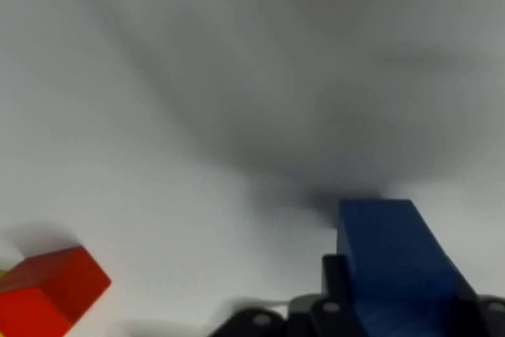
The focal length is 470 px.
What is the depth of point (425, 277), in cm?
13.7
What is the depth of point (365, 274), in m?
0.14
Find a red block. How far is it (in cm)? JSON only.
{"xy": [35, 302], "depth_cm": 19.3}
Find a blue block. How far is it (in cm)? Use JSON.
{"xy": [405, 275], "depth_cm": 13.7}
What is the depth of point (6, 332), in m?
0.20
